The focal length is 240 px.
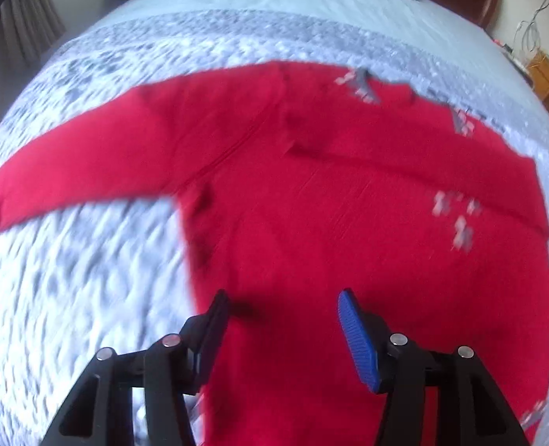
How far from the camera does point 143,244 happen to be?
13.6cm

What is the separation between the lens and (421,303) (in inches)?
5.05

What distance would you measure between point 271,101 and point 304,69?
0.075 metres

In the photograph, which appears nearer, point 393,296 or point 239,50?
point 393,296

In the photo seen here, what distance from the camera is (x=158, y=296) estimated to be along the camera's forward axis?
12.3 cm

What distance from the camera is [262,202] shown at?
5.94 inches

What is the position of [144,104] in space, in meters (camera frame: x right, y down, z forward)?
(-0.121, -0.111, 0.180)

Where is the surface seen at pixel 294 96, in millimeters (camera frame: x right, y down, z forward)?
(17, -116, 198)

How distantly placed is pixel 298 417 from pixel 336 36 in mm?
443

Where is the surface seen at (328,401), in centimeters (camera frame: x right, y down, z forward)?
(2.8, 9.6, 10.1)

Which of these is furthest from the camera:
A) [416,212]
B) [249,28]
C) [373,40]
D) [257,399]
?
[373,40]

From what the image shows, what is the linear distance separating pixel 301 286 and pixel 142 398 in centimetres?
11.5

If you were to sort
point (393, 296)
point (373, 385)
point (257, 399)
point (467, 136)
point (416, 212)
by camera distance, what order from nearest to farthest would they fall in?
1. point (373, 385)
2. point (257, 399)
3. point (393, 296)
4. point (416, 212)
5. point (467, 136)

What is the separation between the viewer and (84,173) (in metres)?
0.147

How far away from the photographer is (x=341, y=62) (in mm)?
247

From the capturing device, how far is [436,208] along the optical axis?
16.4cm

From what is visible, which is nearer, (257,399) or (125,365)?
(125,365)

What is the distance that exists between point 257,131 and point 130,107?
0.421 feet

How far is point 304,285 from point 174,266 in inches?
3.03

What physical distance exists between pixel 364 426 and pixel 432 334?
0.072 m

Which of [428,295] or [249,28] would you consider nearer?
[428,295]

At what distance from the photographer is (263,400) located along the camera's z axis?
0.328 feet

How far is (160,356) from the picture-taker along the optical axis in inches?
2.52
